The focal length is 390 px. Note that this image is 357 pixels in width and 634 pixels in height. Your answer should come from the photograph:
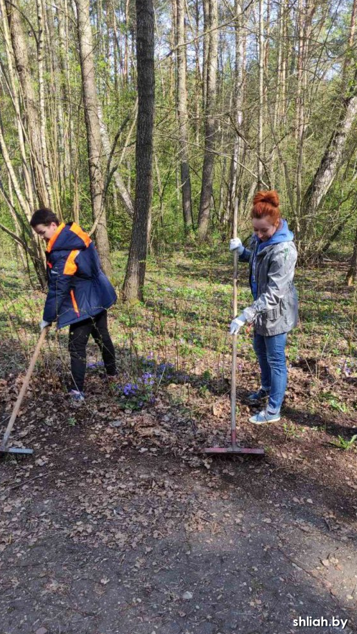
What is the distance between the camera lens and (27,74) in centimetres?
629

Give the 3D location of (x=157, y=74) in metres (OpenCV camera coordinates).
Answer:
(-0.53, -6.17, 9.82)

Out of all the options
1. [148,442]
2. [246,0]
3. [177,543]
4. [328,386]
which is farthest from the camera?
[246,0]

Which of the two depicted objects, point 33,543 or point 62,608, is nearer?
point 62,608

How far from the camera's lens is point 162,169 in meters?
12.3

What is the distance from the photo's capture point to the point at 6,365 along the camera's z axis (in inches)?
193

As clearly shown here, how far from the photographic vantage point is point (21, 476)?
3.19 m

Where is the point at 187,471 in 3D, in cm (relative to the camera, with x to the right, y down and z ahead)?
(7, 125, 314)

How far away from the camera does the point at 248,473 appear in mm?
3106

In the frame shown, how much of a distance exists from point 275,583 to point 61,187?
22.1 feet

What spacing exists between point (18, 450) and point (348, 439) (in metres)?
2.90

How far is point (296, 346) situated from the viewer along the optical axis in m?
5.23

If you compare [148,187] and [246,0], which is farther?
[246,0]

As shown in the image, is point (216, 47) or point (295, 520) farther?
point (216, 47)

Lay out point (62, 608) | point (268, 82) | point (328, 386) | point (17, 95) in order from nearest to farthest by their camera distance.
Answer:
point (62, 608)
point (328, 386)
point (17, 95)
point (268, 82)

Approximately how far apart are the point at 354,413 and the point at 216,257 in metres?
8.16

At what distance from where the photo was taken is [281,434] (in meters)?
3.53

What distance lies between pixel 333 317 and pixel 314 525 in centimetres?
409

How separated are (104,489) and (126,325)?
345 centimetres

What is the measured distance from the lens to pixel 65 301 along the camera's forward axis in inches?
146

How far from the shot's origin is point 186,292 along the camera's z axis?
772 cm

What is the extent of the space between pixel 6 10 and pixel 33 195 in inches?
106

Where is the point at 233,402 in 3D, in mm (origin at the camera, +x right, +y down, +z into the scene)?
(464, 724, 3280)
